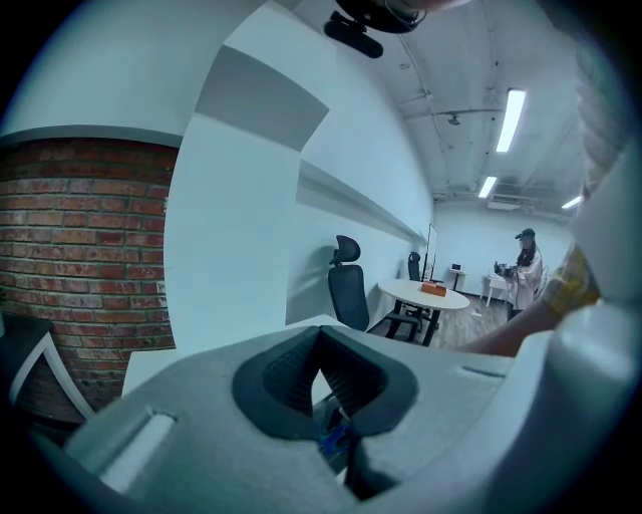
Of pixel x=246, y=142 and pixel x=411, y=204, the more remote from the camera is pixel x=411, y=204.
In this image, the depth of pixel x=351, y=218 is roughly 1.16m.
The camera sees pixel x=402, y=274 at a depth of 2.56m.
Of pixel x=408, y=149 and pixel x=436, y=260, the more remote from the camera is pixel x=436, y=260.
